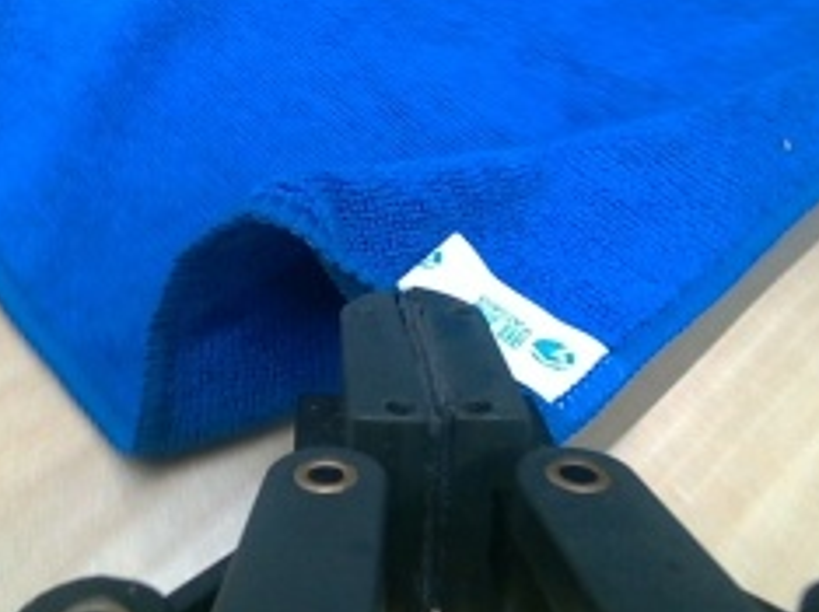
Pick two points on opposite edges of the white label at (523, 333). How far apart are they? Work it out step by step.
Real span ≈ 3.3 cm
Endpoints: (427, 258), (579, 376)
Span in pixels = √((579 - 427)² + (376 - 258)²) = 192 px
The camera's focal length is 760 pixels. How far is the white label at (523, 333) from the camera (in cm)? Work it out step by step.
Depth = focal length × real span / span in pixels = 760 × 3.3 / 192 = 13.1 cm
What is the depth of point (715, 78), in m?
0.208
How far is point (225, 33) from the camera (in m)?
0.213
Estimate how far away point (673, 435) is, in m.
0.152
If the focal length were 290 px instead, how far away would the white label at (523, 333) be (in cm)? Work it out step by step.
Depth = focal length × real span / span in pixels = 290 × 3.3 / 192 = 5.0 cm
